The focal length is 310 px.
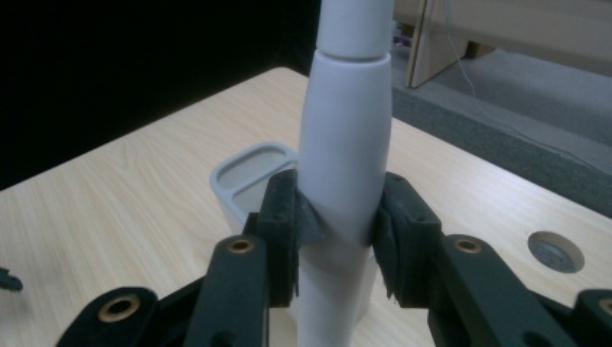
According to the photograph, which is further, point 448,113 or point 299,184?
point 448,113

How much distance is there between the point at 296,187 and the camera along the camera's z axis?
3.62 inches

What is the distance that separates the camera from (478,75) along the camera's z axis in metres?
1.716

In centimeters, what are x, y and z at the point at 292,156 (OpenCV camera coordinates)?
(-1.1, -1.4, 27.4)

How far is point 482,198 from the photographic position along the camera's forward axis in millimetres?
368

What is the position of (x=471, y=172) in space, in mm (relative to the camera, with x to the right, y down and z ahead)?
(212, -1, 399)

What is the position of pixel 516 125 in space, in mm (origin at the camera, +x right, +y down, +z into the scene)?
(949, -217, 1404)

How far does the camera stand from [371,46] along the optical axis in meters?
0.069

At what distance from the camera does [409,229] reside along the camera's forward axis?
2.88 inches

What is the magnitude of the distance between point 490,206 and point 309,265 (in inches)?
13.16

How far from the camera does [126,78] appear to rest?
819 mm

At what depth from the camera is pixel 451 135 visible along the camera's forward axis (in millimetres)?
1387

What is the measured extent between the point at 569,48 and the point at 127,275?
4.960 ft

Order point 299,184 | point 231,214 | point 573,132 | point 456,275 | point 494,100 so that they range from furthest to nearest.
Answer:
point 494,100 → point 573,132 → point 231,214 → point 299,184 → point 456,275

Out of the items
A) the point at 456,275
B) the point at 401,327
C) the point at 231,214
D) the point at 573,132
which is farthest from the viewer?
the point at 573,132

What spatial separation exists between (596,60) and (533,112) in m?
0.377

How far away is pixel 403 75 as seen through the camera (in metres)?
1.758

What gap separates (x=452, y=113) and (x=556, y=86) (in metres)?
0.621

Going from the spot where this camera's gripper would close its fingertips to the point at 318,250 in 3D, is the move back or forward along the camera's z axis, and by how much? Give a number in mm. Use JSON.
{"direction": "back", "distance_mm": 17}

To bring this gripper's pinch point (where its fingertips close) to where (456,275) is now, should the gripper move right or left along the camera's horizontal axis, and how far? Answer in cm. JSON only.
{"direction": "right", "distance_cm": 2.1}

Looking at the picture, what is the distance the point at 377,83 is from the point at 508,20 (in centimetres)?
149.8

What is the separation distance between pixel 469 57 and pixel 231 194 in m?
2.051

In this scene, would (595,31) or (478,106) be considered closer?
(595,31)

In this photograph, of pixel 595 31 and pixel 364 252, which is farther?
pixel 595 31

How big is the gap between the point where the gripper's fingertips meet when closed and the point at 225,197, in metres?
0.150

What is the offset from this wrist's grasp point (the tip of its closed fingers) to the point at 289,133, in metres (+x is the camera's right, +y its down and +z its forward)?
(-0.033, -0.067, 0.368)

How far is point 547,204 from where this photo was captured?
1.172ft
